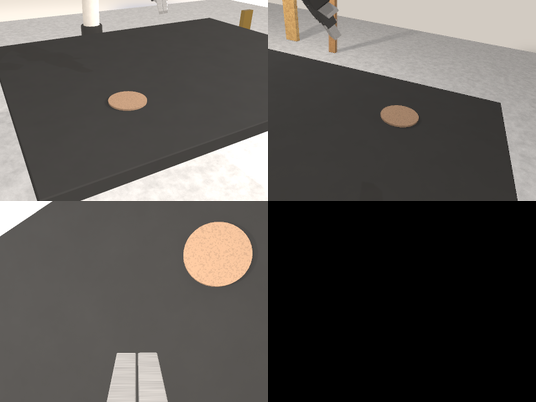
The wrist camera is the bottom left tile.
(1) The spot at pixel x=34, y=230: less than 40cm from camera?
Solution: Yes
(2) For this image, determine the depth of the spot at pixel x=8, y=251. I need it in cm. A rough figure will do. Reply in plain English.
Solution: Depth: 34cm.
(3) What depth does the camera see the spot at pixel x=94, y=400 at (cm)? A rough figure will do. Reply in plain English.
Solution: Its depth is about 28cm.
